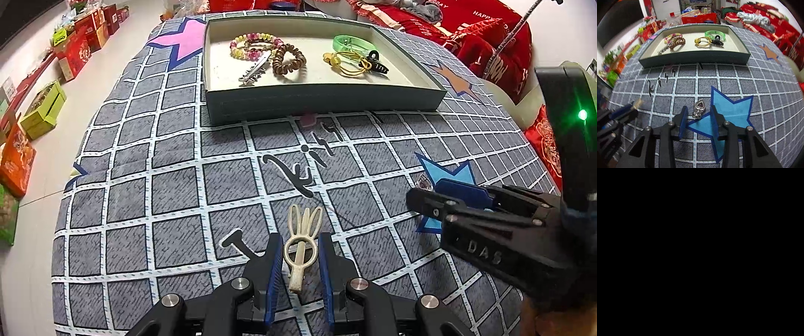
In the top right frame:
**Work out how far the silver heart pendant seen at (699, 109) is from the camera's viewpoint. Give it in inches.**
4.9 in

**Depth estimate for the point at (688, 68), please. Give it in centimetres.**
17.4 cm

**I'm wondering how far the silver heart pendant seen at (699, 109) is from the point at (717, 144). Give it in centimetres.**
6.6 cm

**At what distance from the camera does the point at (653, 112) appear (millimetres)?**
130 mm

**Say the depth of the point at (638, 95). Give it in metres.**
0.150 m

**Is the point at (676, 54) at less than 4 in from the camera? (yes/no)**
no

